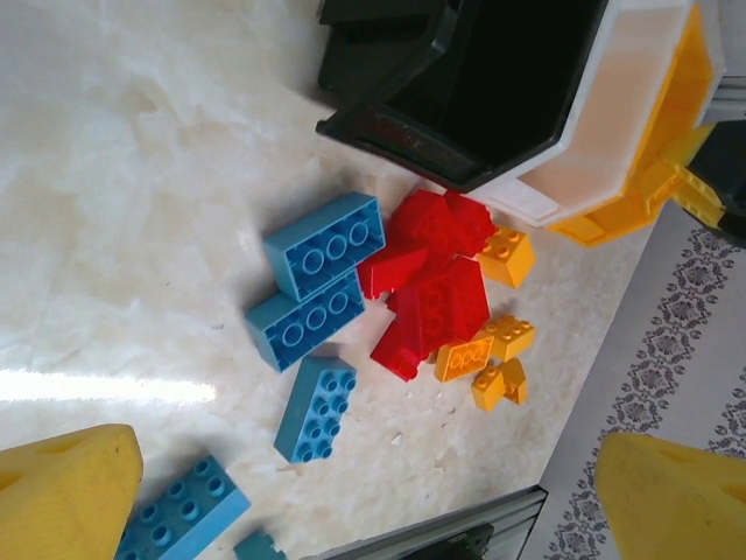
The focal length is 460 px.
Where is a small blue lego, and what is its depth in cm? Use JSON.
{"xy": [324, 382], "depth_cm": 27.3}
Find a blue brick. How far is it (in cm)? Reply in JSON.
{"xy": [175, 527], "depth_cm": 22.7}
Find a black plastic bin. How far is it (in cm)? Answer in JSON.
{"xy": [457, 90], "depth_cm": 28.7}
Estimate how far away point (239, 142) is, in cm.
21.1
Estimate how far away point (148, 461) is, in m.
0.232
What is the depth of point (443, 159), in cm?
25.2
